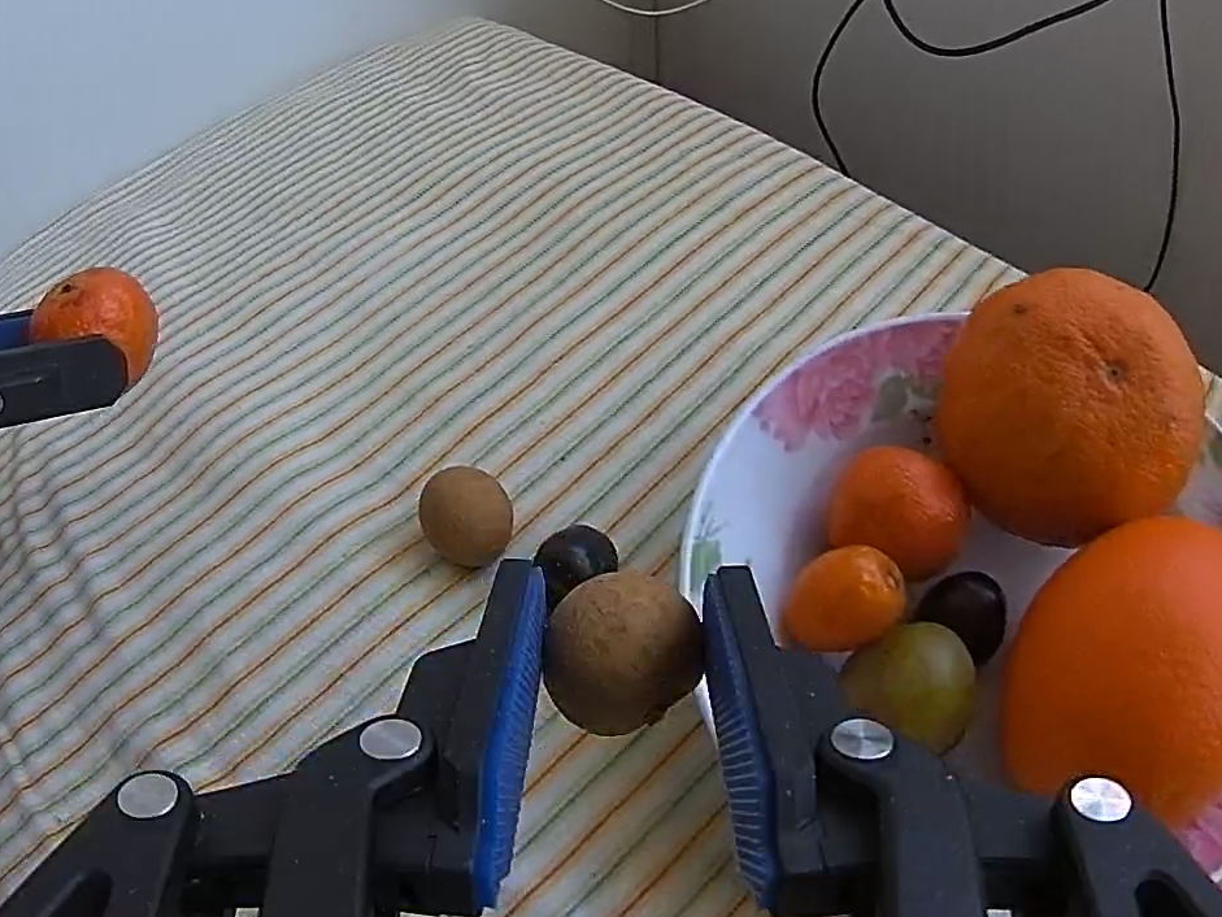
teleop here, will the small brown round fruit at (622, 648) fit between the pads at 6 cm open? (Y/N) Y
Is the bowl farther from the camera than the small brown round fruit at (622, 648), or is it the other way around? bowl
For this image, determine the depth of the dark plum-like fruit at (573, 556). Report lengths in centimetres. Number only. 19.3
